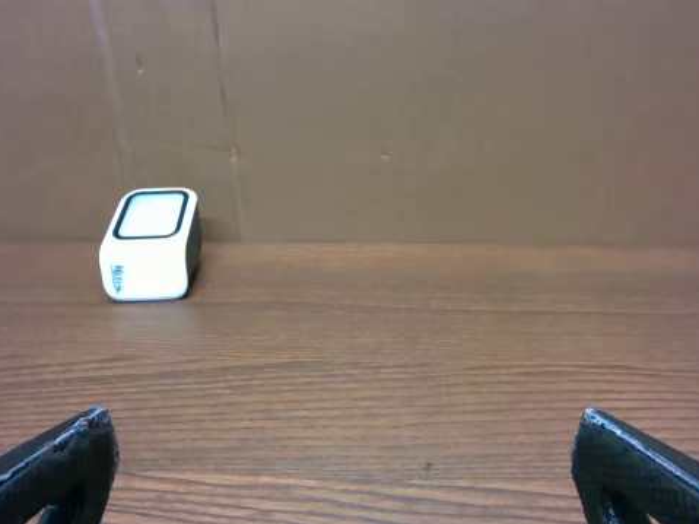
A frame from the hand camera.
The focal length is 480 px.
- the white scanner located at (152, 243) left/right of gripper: Left.
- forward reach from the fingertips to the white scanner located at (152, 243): 15.1 in.
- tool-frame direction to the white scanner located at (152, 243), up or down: Down.
